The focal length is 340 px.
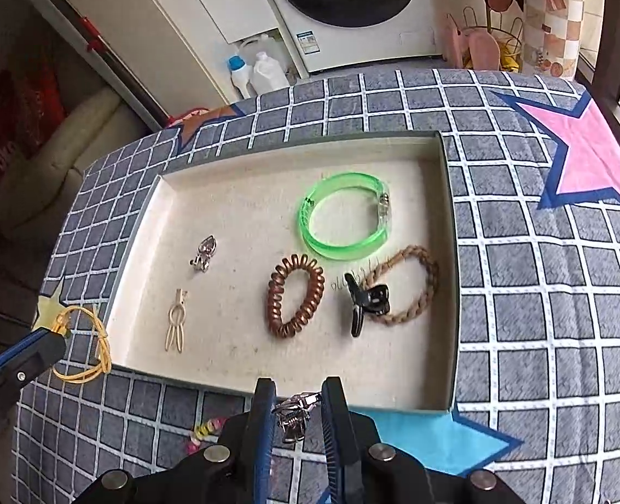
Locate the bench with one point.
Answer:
(551,314)

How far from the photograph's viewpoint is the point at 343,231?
0.264 m

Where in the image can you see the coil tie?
[294,295]

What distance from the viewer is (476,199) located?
24.6cm

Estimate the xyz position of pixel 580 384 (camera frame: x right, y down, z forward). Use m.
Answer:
(0.183, 0.078, 0.157)

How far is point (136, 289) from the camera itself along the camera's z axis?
0.304 metres

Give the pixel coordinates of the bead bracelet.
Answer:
(205, 430)

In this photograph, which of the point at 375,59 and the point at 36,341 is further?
the point at 375,59

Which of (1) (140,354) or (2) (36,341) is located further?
(1) (140,354)

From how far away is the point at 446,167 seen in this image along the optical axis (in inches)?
9.03

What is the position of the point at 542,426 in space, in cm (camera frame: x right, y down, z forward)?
(15.1, 10.2, 15.4)

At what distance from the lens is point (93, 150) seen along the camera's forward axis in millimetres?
1020

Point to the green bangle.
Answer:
(345, 216)

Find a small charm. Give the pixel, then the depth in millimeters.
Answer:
(204,253), 291 millimeters

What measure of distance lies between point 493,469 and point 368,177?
0.230 meters

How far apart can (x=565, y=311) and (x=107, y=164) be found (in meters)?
0.624

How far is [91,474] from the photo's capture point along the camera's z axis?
230 millimetres

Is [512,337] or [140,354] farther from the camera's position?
[140,354]

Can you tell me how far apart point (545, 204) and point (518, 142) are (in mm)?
72

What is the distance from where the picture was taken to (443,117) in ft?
0.981

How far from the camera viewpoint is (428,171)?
0.268m

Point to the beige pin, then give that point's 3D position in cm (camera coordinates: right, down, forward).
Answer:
(177, 323), at (-11.7, 6.0, 27.5)

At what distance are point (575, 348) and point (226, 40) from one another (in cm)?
152.7
